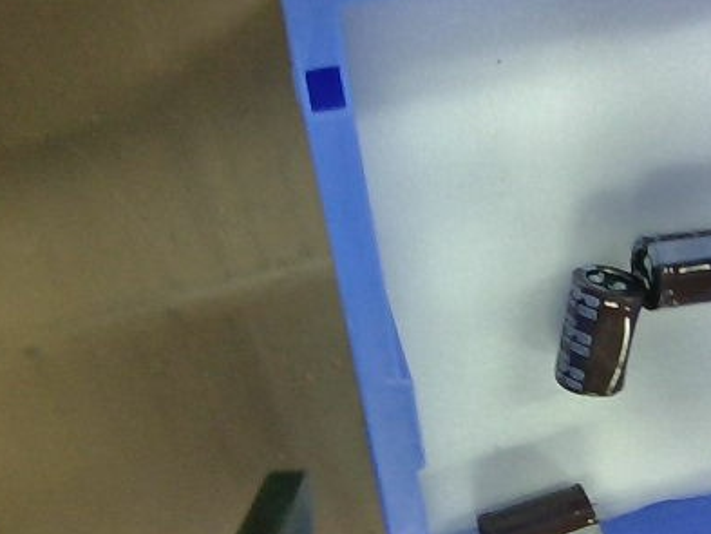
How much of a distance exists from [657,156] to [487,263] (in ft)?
0.284

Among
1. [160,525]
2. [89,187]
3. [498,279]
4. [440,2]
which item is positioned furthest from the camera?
[160,525]

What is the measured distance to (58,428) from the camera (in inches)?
14.71

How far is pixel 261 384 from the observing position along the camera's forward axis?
37.6 cm

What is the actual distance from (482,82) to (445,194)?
0.158ft

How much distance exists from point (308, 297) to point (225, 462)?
8.8 cm

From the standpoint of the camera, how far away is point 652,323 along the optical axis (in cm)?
38.0

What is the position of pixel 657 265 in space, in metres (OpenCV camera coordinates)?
(0.126, -0.001, 0.339)

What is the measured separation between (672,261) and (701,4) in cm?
10.6

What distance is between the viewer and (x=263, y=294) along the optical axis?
0.359 m

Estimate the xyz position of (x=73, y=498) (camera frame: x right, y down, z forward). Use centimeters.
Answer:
(-12.3, 10.1, 38.7)

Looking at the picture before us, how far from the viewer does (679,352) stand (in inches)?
15.24

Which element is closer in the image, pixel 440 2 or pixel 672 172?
pixel 440 2

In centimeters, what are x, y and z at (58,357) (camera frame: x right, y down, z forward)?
(-12.1, 3.7, 36.1)

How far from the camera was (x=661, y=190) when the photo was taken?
1.159 ft

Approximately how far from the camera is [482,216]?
349 mm

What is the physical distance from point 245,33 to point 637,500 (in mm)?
296

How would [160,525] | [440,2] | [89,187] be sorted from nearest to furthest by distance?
[440,2], [89,187], [160,525]

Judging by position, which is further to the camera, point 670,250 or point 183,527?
point 183,527

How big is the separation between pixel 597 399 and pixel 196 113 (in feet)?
0.737

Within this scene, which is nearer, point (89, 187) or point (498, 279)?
point (89, 187)

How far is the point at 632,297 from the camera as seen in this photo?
337 millimetres

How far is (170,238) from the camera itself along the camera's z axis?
34.6cm
